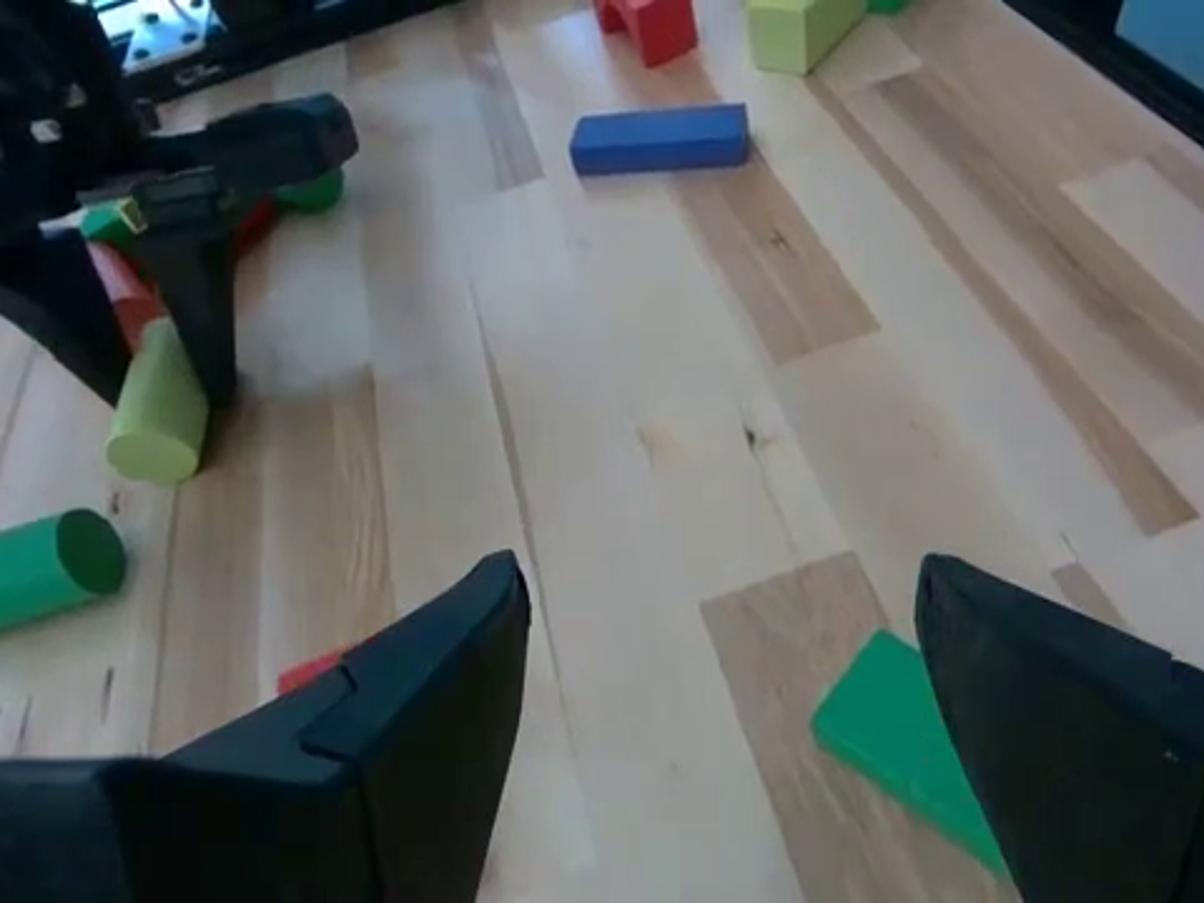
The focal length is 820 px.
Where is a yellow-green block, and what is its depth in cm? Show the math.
Pixel: (156, 427)
Opposite edges: (145, 480), (182, 345)
Span in pixels = sqrt((182 - 145)^2 + (480 - 345)^2) = 140 px
Physical span ≈ 5.2 cm
Depth = focal length * physical span / span in pixels = 820 * 5.2 / 140 = 30.5 cm
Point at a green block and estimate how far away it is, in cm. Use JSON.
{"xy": [876, 718], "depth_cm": 18.7}
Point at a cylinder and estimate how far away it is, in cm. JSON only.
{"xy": [18, 575], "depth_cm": 25.0}
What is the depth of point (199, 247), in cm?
27.1
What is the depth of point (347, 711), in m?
0.065
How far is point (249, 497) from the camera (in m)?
0.284
